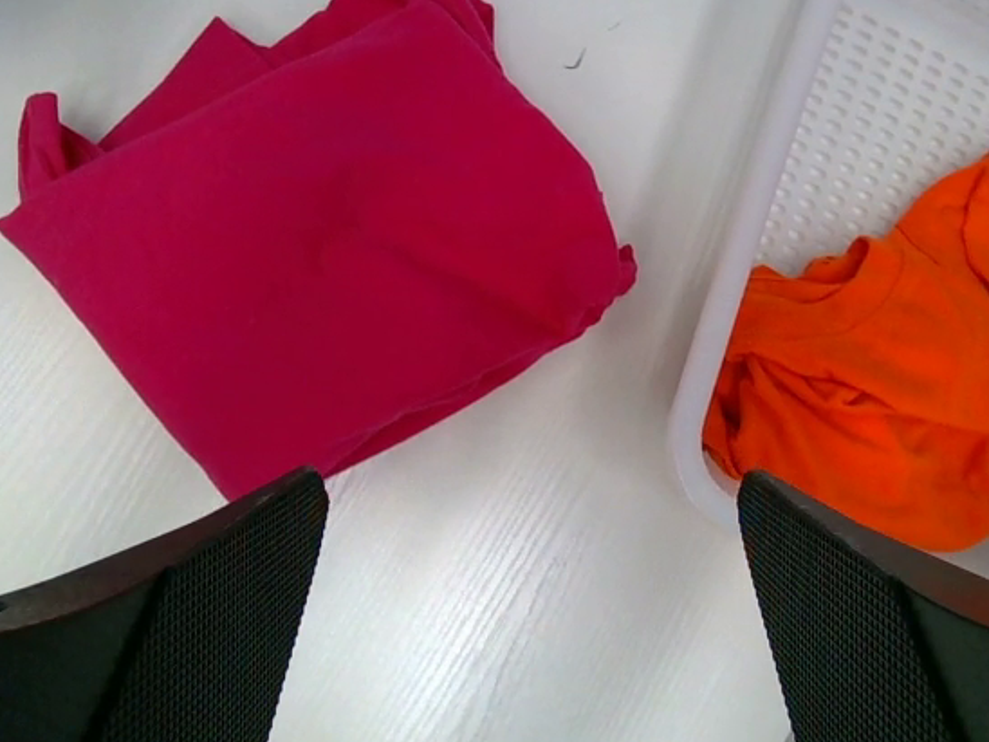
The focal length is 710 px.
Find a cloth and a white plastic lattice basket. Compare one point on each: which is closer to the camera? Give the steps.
Cloth: pixel (334, 231), depth ≈ 31.1 cm
White plastic lattice basket: pixel (928, 64), depth ≈ 40.5 cm
Depths: 31.1 < 40.5
Answer: cloth
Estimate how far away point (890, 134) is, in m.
0.40
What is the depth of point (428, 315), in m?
0.31
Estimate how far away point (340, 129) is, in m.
0.32
